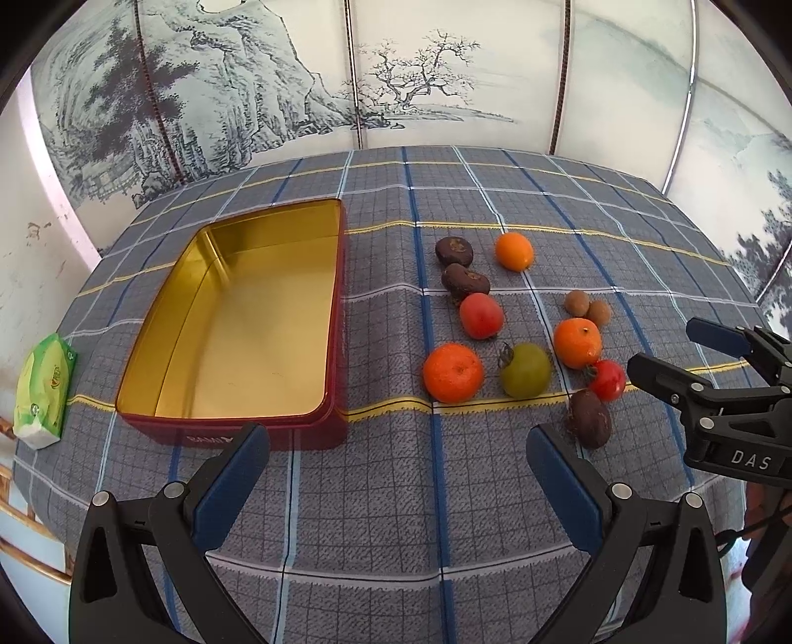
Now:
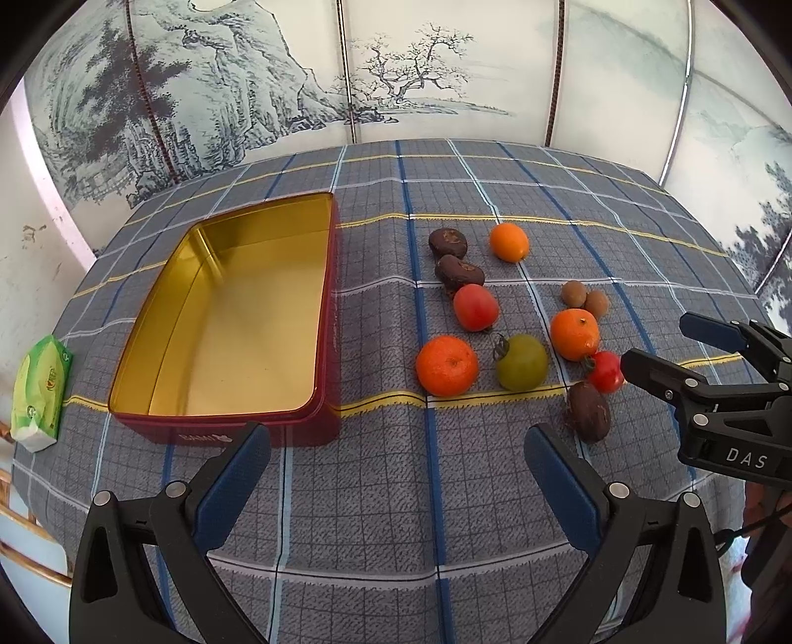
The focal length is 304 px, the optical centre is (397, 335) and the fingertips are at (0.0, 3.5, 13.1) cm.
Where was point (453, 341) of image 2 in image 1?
[459, 349]
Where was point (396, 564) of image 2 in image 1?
[401, 565]
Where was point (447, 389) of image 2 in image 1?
[453, 395]
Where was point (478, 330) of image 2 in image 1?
[483, 338]
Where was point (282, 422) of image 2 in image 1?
[291, 426]
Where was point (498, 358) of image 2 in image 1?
[502, 365]
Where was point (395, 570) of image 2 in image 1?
[401, 571]
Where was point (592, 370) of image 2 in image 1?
[593, 379]
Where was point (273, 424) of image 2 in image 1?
[281, 428]
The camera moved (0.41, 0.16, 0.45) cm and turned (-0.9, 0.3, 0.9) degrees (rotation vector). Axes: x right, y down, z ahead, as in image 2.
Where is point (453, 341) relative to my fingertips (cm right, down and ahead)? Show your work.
In image 1: (459, 349)
Lens distortion: small
Corrected for the turn = (459, 349) rotated by (0.9, -0.3, -0.9) degrees = (457, 343)
Parallax in x = 457 - 453 = 4 px, too small to triangulate
Depth ≈ 18.8 cm
Right of the camera = (x - centre x) · depth / focal length = (453 - 397) · 18.8 / 304 = 3.5 cm
Down from the camera = (y - centre y) · depth / focal length = (341 - 335) · 18.8 / 304 = 0.4 cm
From the fingertips = (right, down, depth) - fingertips = (3.5, 0.4, 18.8) - (0.0, 3.5, 13.1) = (3.5, -3.1, 5.7) cm
Between the fingers? no
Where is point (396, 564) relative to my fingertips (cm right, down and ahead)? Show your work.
In image 1: (401, 565)
Lens distortion: too large to triangulate
Depth ≈ 12.3 cm
Right of the camera ≈ -0.1 cm
Down from the camera ≈ 11.6 cm
From the fingertips = (right, down, depth) - fingertips = (-0.1, 11.6, 12.3) - (0.0, 3.5, 13.1) = (-0.1, 8.1, -0.8) cm
Between the fingers? no
